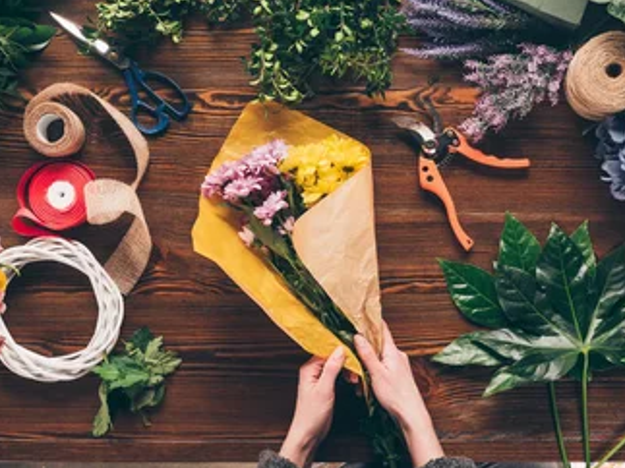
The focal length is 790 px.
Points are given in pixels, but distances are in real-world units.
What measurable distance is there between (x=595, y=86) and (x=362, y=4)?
44 centimetres

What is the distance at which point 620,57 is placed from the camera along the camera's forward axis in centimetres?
138

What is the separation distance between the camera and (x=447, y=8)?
57.5 inches

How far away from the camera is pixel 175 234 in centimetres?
155

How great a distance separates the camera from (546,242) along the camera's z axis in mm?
1434

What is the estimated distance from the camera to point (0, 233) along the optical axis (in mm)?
1580

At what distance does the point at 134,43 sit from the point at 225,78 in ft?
0.61

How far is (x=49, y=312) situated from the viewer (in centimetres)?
156

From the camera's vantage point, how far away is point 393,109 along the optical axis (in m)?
1.52

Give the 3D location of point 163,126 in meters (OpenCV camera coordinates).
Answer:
(-0.28, -0.20, 1.56)

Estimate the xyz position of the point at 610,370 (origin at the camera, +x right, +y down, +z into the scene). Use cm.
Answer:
(56, 26, 145)

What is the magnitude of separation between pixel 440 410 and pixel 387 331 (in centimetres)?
19

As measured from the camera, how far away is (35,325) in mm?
1561

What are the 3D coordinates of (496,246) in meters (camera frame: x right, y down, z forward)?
(0.35, 0.02, 1.49)

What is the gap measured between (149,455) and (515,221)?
82 cm

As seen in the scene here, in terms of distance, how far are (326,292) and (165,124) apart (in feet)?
1.53

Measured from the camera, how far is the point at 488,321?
1.45 meters

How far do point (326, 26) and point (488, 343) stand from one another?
0.64 metres
